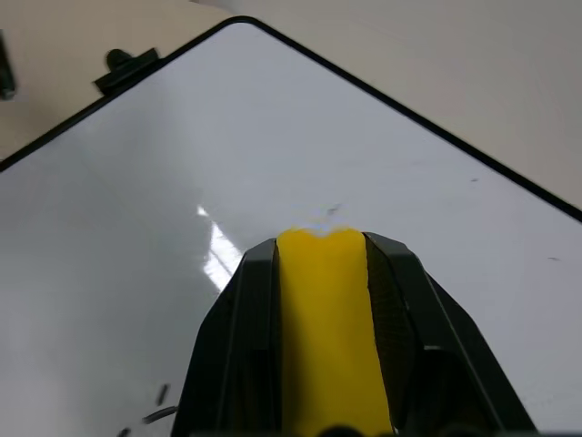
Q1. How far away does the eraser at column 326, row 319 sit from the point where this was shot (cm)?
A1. 8.8

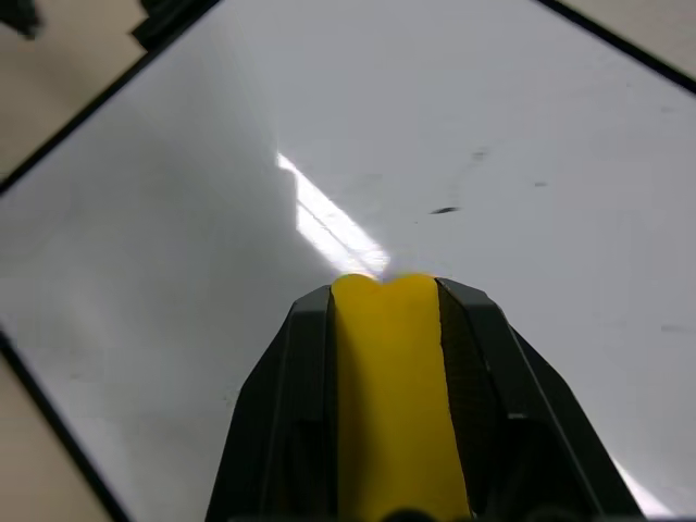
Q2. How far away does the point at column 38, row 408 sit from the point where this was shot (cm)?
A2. 11.0

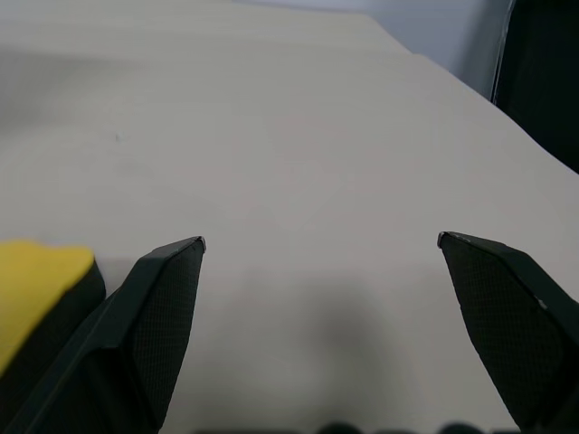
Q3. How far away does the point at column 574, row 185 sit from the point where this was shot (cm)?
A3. 23.2

